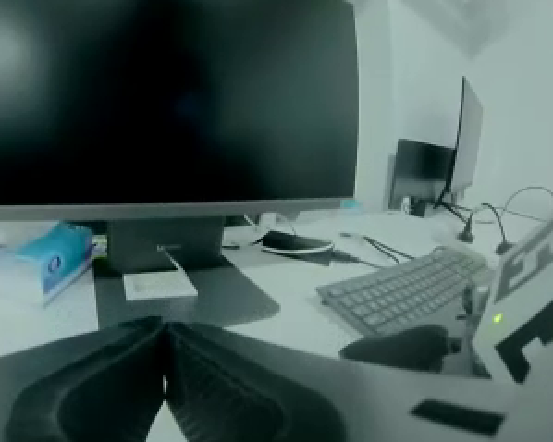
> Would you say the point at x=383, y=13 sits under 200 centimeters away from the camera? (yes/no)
Yes.
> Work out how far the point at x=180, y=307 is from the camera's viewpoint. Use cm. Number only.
29.6
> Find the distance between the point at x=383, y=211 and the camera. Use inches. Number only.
40.6
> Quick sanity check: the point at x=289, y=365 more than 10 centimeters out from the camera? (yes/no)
No.
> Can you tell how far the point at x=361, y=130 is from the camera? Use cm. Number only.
104.1
